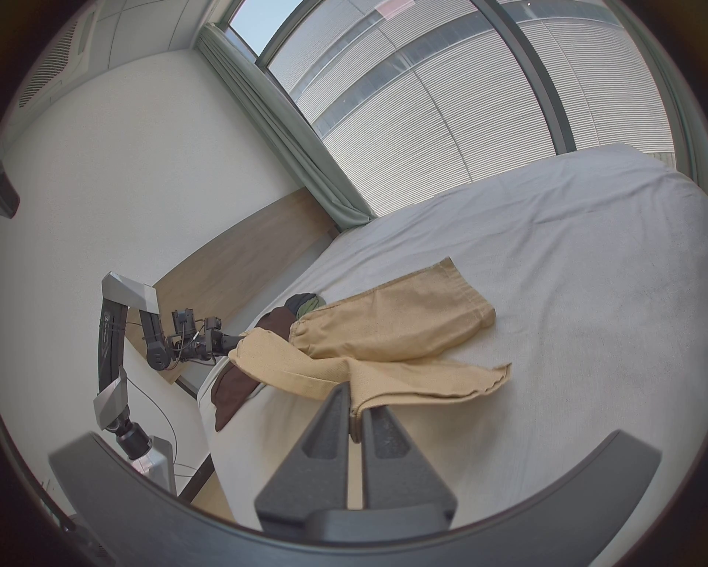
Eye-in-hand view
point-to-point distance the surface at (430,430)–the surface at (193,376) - 111 cm
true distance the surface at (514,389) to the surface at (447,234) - 49 cm
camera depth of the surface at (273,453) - 26 cm
